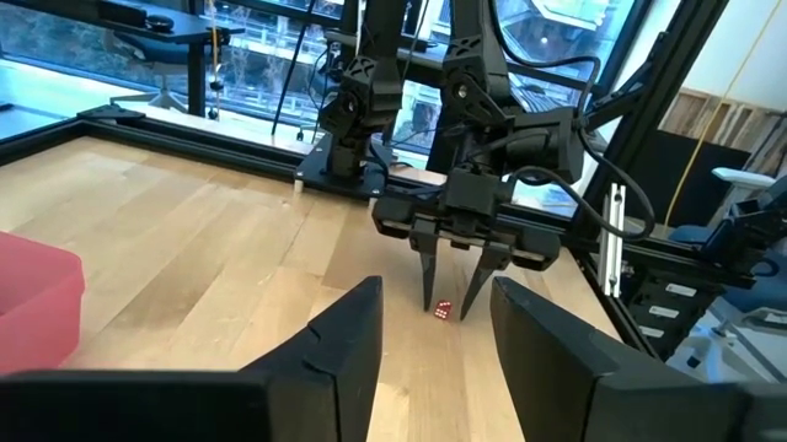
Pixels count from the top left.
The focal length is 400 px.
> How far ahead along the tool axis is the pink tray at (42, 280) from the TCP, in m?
about 0.138 metres
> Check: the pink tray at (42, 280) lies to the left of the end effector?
yes
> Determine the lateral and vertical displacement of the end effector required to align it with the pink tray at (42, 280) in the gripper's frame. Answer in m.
left: 0.248 metres; down: 0.069 metres
